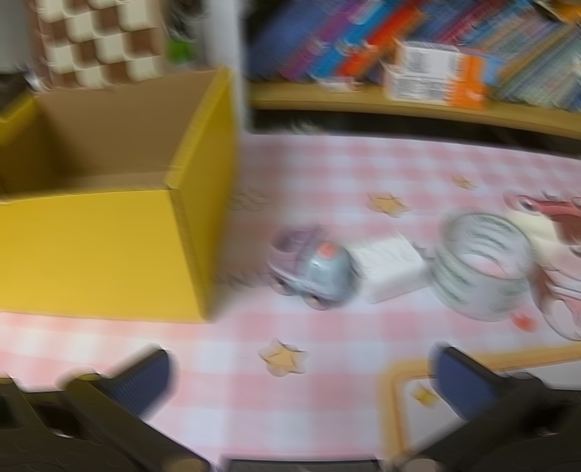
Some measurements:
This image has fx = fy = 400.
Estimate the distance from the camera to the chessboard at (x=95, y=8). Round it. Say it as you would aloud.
Thirty-two centimetres
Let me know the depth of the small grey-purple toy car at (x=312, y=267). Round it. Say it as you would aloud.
Twenty-eight centimetres
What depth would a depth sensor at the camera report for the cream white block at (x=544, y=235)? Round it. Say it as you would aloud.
Thirty-one centimetres
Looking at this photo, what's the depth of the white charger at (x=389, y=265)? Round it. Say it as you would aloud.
Twenty-nine centimetres
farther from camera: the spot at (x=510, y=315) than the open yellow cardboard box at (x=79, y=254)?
Yes
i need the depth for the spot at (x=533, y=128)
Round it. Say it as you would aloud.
Fifty centimetres
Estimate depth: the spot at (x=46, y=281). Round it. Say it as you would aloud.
Twenty-six centimetres
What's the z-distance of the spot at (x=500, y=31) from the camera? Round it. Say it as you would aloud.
Forty-eight centimetres
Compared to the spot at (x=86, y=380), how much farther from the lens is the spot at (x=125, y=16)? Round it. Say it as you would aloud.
Twenty-four centimetres
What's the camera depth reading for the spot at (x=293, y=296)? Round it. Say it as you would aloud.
Thirty centimetres
